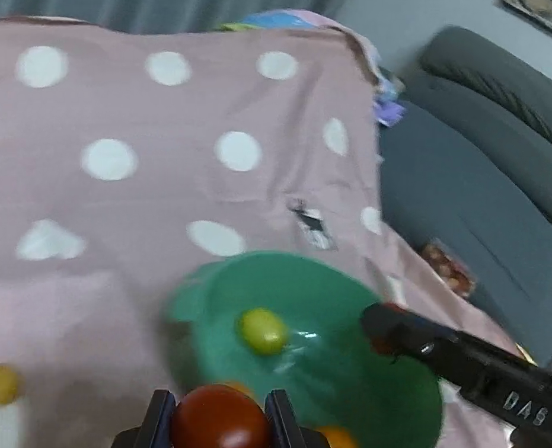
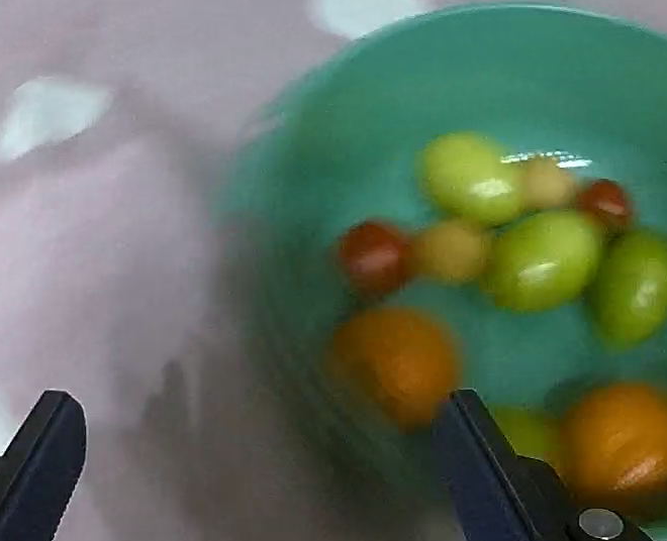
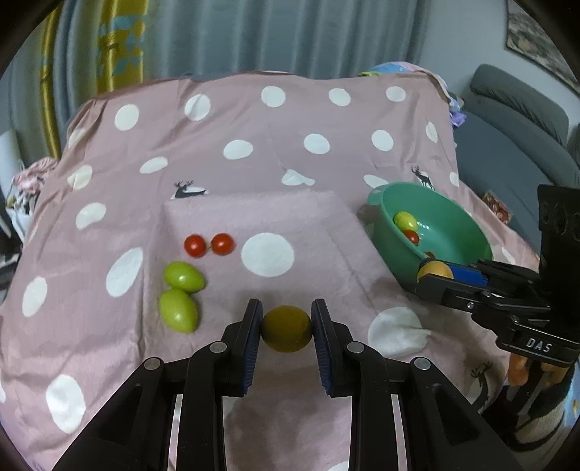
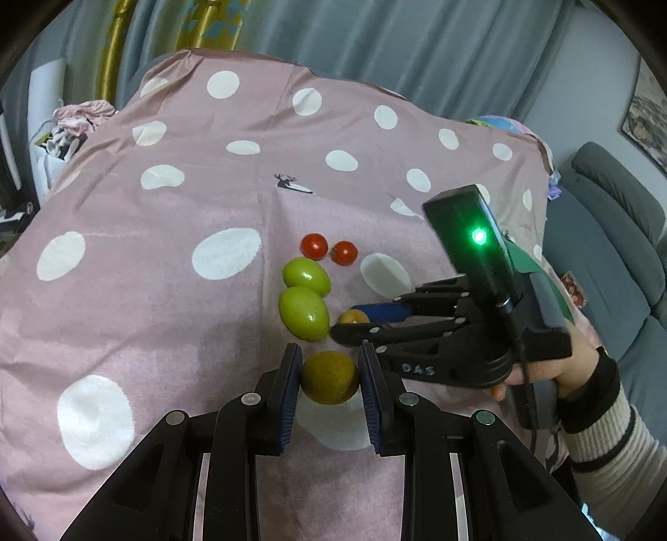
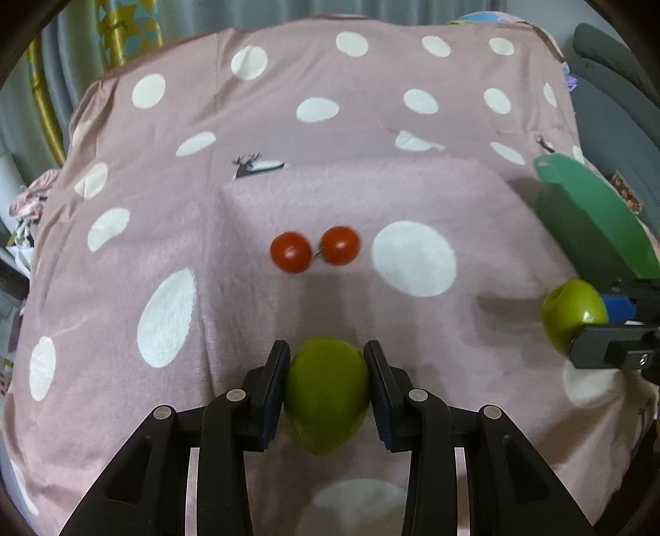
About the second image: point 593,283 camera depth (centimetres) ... 22.2
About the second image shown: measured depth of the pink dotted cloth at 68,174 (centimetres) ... 23.9
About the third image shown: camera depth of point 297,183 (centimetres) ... 37.6
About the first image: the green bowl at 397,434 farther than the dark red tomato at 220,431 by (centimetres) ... 15.6
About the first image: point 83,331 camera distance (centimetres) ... 22.5
